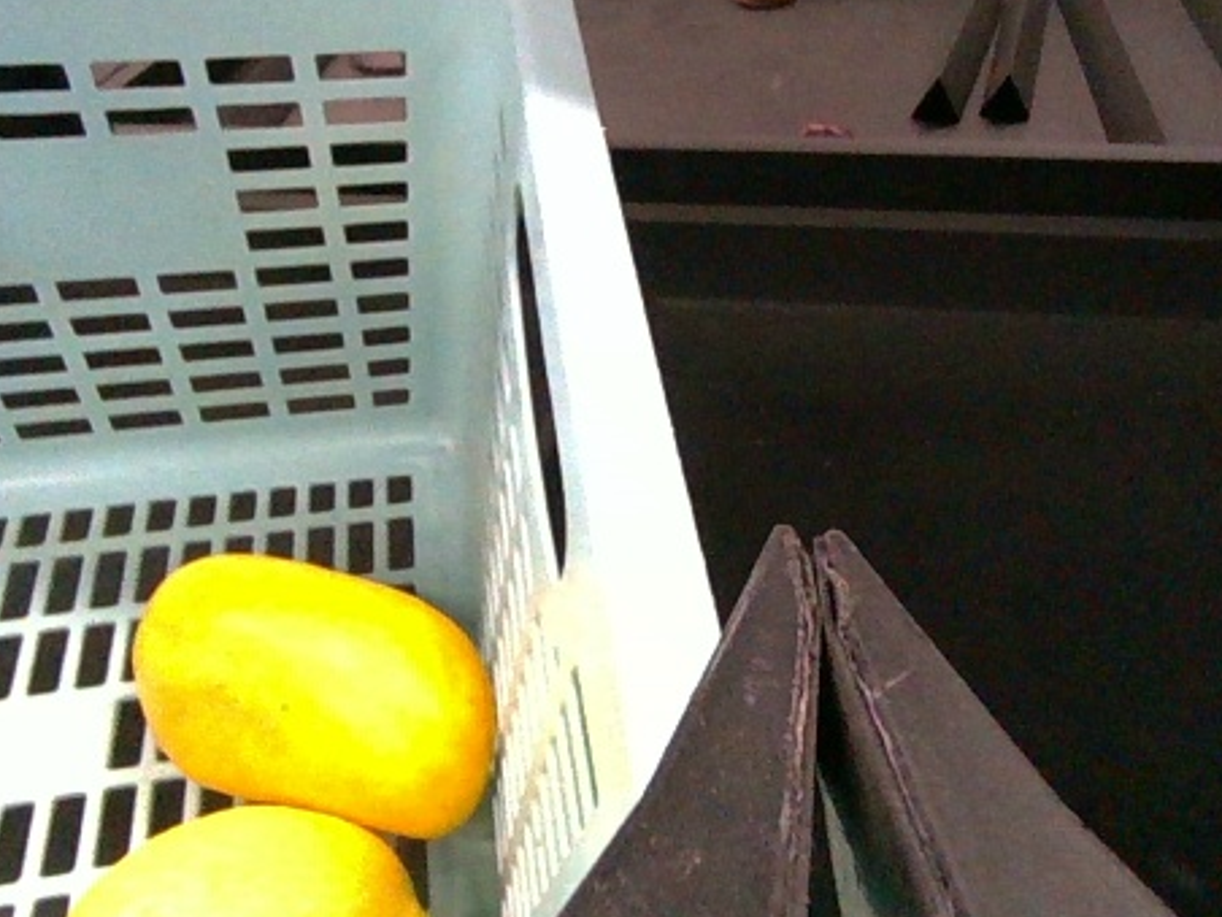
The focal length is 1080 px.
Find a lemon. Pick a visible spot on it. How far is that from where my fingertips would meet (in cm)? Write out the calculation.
Where the fingertips would meet: pixel (804, 568), depth ≈ 10.0 cm
Lemon: pixel (252, 883), depth ≈ 26.3 cm
Forward = object depth − fingertip depth = 26.3 − 10.0 = 16.3 cm
Right of the fingertips ≈ -12.3 cm
Down from the fingertips ≈ 11.4 cm
Distance = √(forward² + right² + down²) = √(16.3² + (-12.3)² + 11.4²) = 23.4 cm
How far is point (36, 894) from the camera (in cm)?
30.3
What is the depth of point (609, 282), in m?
0.214
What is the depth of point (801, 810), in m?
0.065
